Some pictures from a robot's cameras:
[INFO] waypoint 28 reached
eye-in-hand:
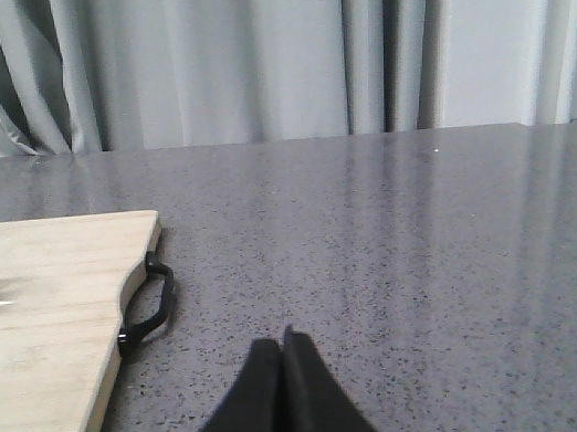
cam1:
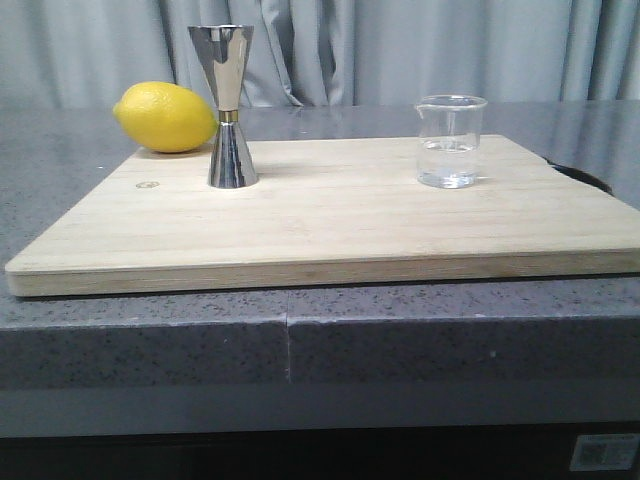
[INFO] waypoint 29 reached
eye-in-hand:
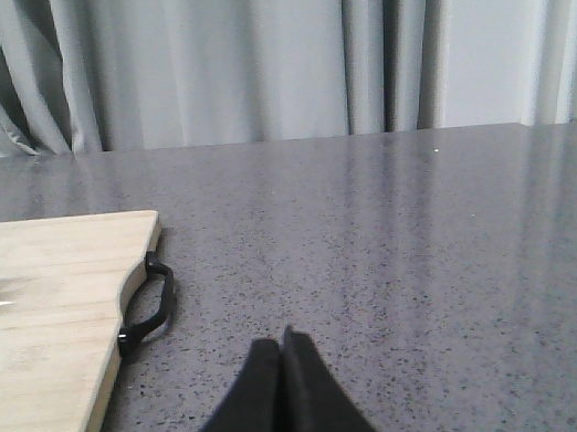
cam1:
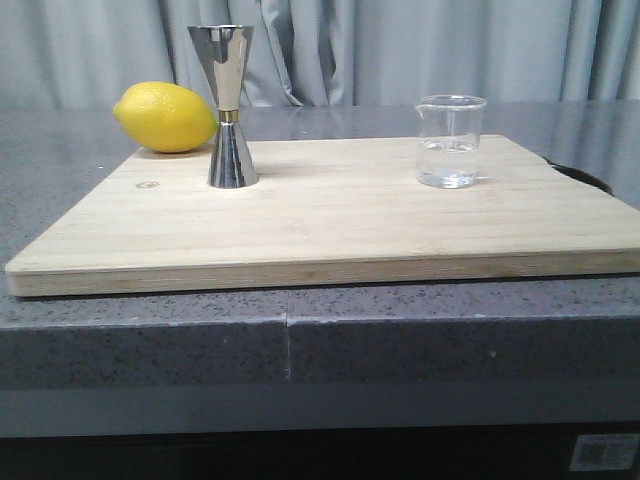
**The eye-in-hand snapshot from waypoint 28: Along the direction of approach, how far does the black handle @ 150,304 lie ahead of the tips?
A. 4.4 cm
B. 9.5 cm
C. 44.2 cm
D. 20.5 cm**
D.

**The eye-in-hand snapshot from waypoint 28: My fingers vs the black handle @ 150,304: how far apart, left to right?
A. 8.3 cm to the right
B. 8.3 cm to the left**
B.

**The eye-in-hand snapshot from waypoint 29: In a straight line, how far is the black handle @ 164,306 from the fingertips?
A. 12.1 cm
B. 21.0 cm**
B.

